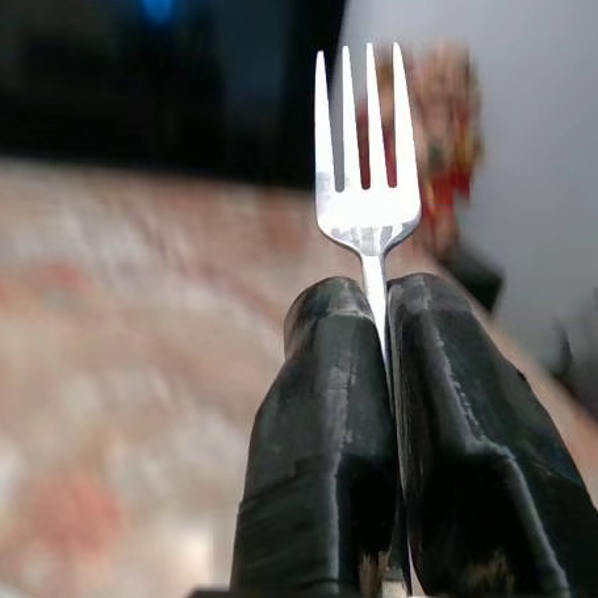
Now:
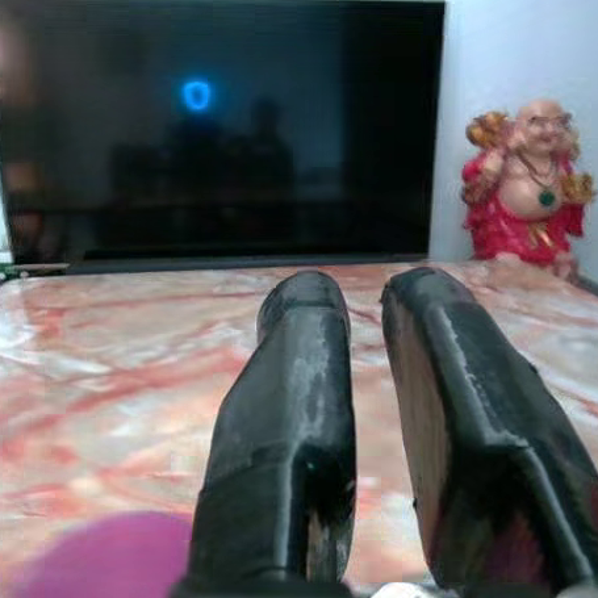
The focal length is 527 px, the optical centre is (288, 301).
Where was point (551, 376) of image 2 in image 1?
hidden
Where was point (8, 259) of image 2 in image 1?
out of view
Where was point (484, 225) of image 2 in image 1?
hidden
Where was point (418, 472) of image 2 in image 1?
on the gripper
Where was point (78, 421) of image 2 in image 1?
out of view
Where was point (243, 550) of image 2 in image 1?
on the gripper
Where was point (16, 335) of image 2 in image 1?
out of view
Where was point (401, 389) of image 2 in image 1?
on the gripper
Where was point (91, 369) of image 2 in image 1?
out of view
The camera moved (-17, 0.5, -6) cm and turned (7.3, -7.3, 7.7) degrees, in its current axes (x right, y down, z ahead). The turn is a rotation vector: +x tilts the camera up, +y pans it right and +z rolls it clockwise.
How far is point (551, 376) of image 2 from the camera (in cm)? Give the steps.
Same point in image 1: hidden, so can't triangulate
Depth ≈ 50.5 cm
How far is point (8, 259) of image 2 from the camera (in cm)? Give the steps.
Same point in image 1: out of view, so can't triangulate
Depth ≈ 142.5 cm
